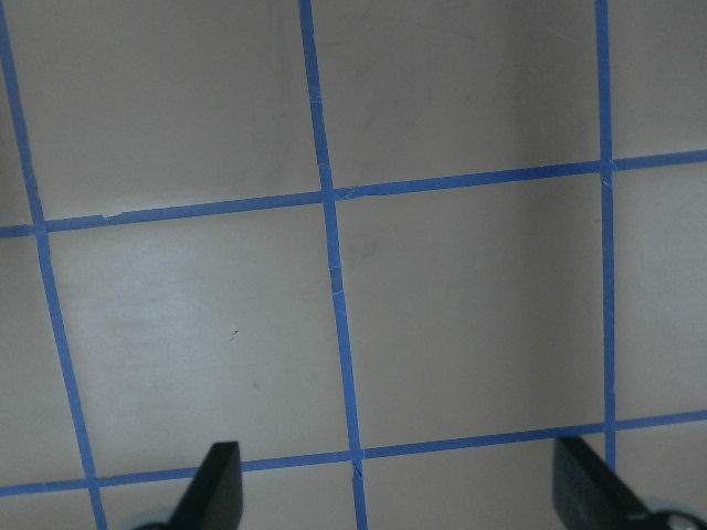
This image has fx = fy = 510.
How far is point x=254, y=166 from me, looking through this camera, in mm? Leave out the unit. 428
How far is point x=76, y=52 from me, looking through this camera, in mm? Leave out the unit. 410
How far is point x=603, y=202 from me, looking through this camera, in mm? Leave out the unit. 440
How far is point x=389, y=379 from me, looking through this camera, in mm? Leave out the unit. 462
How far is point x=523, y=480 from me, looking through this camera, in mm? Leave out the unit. 482
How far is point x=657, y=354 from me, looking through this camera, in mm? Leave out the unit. 464
